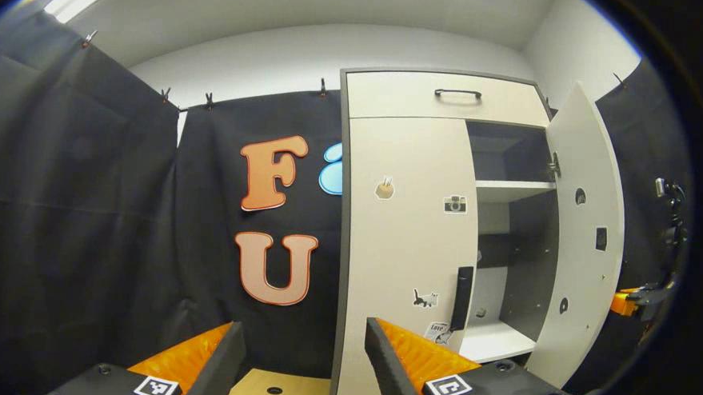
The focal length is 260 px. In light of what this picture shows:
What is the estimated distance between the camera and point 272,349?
2.838 feet

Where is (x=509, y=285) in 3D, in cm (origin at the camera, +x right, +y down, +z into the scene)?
(54.0, 31.0, 68.4)

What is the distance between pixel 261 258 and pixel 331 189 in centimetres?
40.8

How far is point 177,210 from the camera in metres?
0.92

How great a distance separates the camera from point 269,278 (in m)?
0.91

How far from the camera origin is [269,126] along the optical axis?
3.384 ft

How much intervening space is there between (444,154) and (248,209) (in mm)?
773

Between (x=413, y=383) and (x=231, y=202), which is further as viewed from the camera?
(x=231, y=202)

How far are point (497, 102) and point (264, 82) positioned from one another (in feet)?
5.56

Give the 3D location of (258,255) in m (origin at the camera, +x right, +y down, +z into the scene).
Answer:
(-0.355, 0.257, 0.922)

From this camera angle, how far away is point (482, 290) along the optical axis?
2.379 ft

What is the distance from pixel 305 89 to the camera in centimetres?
109.8

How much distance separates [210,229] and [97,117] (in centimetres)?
70.8

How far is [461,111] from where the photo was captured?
0.53 metres

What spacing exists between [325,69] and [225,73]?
84.9cm

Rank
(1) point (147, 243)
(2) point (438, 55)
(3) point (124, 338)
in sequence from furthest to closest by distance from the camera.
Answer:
(2) point (438, 55), (1) point (147, 243), (3) point (124, 338)

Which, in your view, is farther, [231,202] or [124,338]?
[231,202]

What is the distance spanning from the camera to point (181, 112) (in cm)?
103.2

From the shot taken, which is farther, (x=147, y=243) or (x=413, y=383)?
(x=147, y=243)

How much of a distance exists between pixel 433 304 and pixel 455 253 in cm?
11.9

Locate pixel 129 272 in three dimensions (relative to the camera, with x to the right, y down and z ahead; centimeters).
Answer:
(-72.5, 28.6, 58.1)

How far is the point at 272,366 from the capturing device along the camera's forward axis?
85.1 centimetres

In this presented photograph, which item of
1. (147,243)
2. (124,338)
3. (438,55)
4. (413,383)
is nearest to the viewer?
(413,383)
